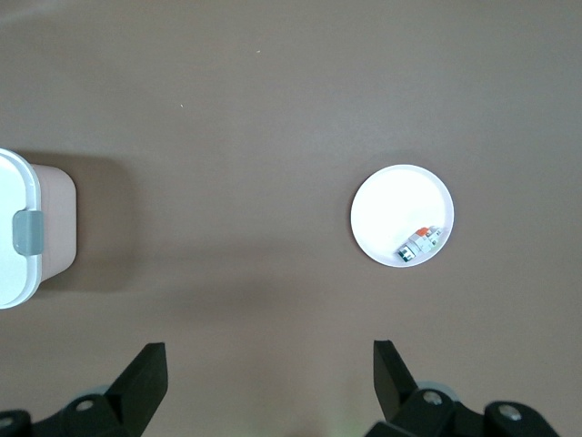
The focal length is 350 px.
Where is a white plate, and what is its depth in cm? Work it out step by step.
Location: (403, 199)
Opposite edges: (351, 216), (453, 216)
Size in the image = 453 - 351 = 102 px
Real size: about 18.5 cm
Depth = focal length * real size / size in the image = 350 * 18.5 / 102 = 63.5 cm
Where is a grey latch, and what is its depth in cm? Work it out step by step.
Location: (27, 223)
Opposite edges: (28, 211), (28, 255)
Size in the image = 255 - 211 = 44 px
Real size: about 6.3 cm
Depth = focal length * real size / size in the image = 350 * 6.3 / 44 = 50.1 cm
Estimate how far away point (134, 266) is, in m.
0.666
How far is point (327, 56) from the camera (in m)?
0.621
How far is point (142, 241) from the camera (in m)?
0.661
